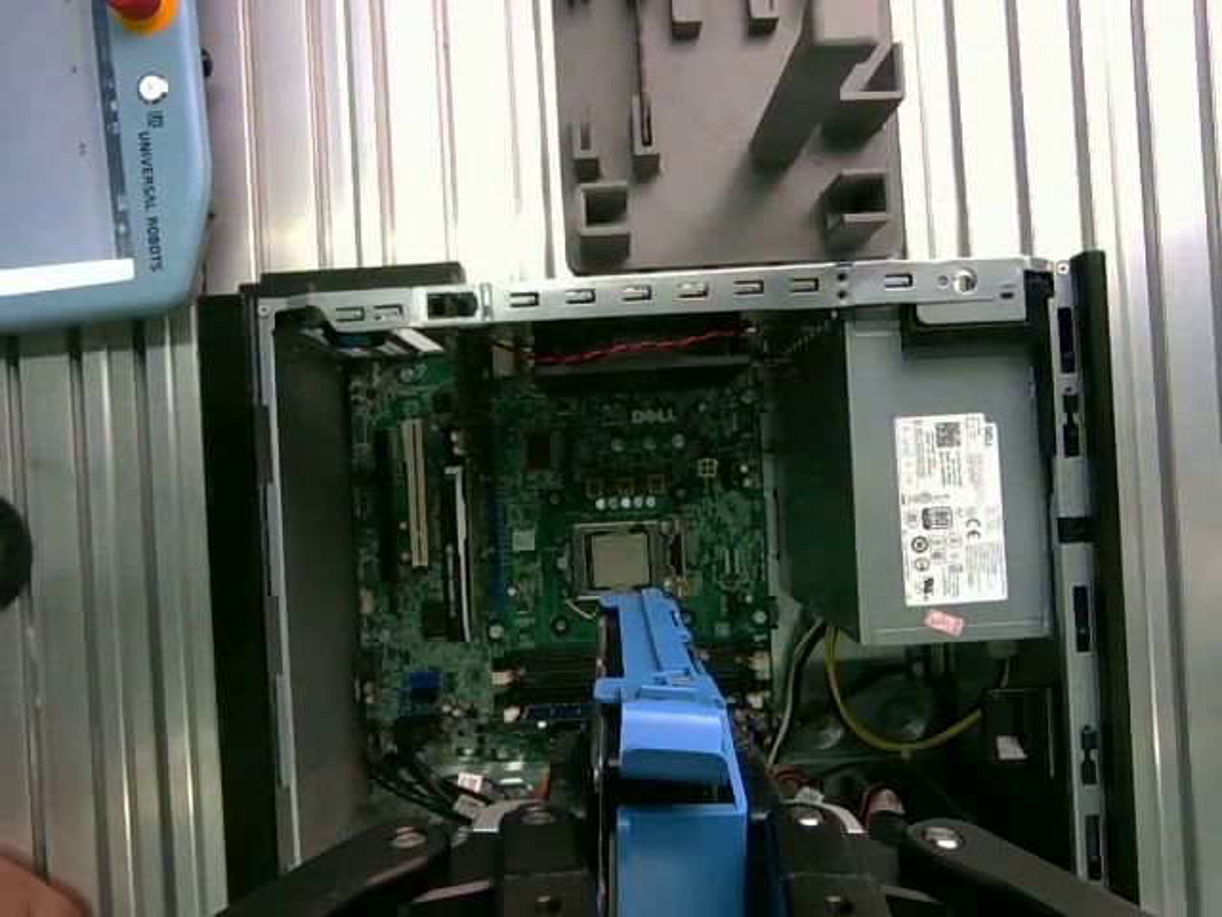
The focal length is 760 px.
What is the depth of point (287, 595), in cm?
30.1
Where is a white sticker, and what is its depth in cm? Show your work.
Pixel: (948, 453)
Opposite edges: (945, 415), (956, 601)
Size in the image = √((956 − 945)² + (601 − 415)²) = 186 px
Actual size ≈ 7.7 cm
Depth = focal length × actual size ÷ size in the image = 760 × 7.7 ÷ 186 = 31.5 cm
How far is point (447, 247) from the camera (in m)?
0.464
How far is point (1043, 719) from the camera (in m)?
0.308
